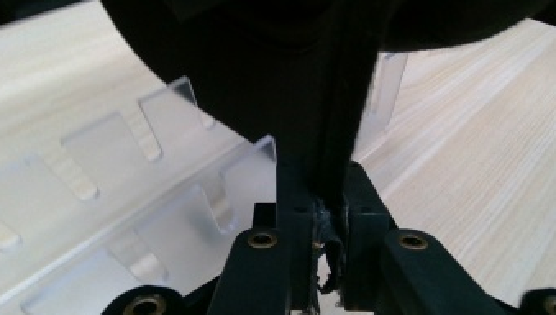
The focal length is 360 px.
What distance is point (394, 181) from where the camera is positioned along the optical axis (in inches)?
8.90

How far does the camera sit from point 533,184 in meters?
0.220

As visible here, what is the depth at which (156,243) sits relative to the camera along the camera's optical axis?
13.8 cm

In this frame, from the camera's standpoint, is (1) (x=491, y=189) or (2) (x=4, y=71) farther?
(2) (x=4, y=71)

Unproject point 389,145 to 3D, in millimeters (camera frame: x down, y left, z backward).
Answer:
(-9, -78, -248)

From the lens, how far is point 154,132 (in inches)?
7.52

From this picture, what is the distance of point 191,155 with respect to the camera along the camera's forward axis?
8.61 inches

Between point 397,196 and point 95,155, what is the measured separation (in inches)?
6.68

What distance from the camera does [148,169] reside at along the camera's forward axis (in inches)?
7.95

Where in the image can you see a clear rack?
(104, 219)

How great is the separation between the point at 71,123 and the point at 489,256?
0.966 feet

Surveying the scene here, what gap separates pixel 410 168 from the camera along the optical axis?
233 mm

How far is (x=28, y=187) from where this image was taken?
15.9cm

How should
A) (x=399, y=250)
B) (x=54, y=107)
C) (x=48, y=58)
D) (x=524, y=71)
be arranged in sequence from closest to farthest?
(x=399, y=250)
(x=54, y=107)
(x=524, y=71)
(x=48, y=58)

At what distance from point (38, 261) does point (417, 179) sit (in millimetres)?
220

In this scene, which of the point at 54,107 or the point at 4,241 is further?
the point at 54,107

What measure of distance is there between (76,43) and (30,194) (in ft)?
0.814

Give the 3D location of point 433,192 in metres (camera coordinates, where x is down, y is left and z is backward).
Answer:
(0.022, -0.097, -0.219)
